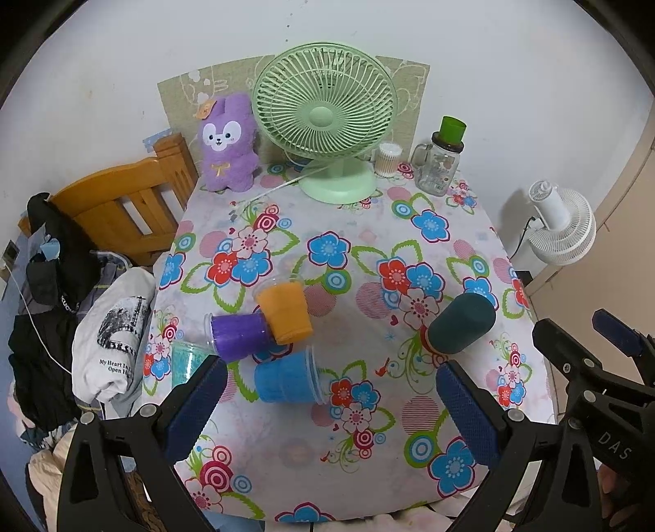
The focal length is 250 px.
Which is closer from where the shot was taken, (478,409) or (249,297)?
(478,409)

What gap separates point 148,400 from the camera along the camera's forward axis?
0.30m

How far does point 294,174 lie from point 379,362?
0.46 meters

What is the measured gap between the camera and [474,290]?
0.41 m

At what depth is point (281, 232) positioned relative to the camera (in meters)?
0.47

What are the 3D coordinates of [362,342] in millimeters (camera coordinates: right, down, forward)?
(48, 85, 363)

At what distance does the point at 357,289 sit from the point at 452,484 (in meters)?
0.35

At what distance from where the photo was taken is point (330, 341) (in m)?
0.36

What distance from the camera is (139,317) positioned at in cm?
49.1

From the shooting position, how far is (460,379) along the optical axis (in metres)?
0.09

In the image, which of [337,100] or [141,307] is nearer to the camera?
[337,100]

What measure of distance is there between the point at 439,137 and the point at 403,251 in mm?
267

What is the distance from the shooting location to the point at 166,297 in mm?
390

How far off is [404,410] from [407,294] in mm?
187

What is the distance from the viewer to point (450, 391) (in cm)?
9.3

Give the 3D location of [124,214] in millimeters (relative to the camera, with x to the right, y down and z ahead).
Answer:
(-676, -232, 597)

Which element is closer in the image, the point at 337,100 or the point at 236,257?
the point at 337,100

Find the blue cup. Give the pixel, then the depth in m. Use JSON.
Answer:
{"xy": [287, 379], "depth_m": 0.274}
